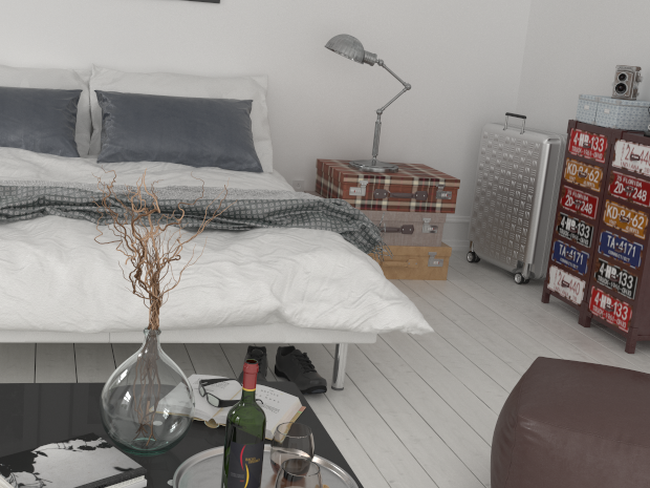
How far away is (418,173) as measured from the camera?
5.04 metres

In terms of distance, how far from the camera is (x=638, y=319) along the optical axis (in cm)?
414

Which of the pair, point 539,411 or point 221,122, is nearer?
point 539,411

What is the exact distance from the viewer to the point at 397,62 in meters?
5.46

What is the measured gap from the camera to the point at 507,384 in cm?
363

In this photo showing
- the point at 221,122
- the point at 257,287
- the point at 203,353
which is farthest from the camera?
the point at 221,122

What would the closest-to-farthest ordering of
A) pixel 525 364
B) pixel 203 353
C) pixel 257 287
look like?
pixel 257 287
pixel 203 353
pixel 525 364

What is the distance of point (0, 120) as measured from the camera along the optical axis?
169 inches

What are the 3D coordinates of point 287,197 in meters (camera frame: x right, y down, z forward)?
(-0.16, -0.19, 3.88)

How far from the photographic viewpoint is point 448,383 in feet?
11.7

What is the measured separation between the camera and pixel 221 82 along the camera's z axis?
4.96m

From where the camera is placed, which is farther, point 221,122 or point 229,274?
point 221,122

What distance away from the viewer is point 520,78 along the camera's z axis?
5.70m

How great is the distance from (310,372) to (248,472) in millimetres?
1468

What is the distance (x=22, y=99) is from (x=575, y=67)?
9.59ft

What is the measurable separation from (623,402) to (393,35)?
3.41m

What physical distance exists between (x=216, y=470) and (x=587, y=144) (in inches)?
120

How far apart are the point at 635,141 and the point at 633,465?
219 cm

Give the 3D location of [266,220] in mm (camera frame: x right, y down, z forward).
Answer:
(-220, -87, 3494)

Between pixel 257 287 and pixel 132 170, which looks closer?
pixel 257 287

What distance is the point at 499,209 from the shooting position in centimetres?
529

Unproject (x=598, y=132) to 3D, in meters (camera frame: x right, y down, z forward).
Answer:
(1.27, -0.52, 4.43)

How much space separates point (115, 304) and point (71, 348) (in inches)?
27.4
